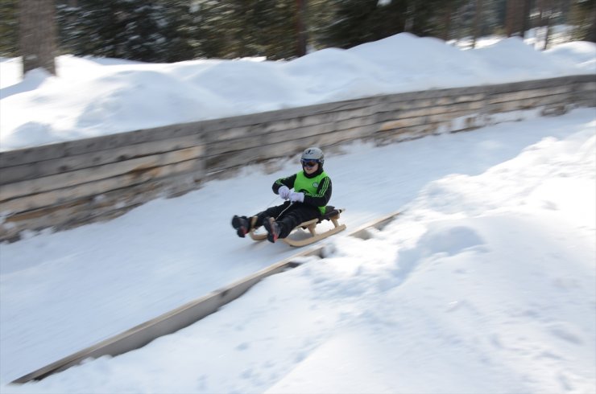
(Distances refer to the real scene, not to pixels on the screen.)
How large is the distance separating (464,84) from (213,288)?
24.8 ft

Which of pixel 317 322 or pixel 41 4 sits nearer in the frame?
pixel 317 322

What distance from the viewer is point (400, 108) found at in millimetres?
8852

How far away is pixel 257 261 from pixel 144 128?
2.19 metres

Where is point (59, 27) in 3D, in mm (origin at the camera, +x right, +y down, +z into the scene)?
(-5805, -4121, 12156)

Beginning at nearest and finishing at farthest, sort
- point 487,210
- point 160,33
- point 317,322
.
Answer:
point 317,322
point 487,210
point 160,33

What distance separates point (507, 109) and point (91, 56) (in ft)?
30.7

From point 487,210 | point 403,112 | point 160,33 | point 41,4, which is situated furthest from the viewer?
point 160,33

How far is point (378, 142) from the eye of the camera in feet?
28.6

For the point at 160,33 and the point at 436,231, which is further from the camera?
the point at 160,33

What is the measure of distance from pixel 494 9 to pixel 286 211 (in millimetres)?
35876

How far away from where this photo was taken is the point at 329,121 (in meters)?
7.88

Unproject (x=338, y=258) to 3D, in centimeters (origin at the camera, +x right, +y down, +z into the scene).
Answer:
(36, 54, 441)

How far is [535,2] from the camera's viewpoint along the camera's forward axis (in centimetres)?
2892

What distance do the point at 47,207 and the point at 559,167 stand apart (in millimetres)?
6355

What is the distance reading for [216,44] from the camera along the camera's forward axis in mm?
13305

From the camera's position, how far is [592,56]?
14.4m

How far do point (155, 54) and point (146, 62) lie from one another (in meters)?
0.32

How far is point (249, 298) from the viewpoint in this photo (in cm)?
386

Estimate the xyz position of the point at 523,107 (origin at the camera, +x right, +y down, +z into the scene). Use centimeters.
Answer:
(494, -197, 1097)

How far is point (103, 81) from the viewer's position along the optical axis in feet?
21.8

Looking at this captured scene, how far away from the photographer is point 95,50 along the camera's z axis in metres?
12.1

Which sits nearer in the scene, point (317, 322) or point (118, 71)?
point (317, 322)
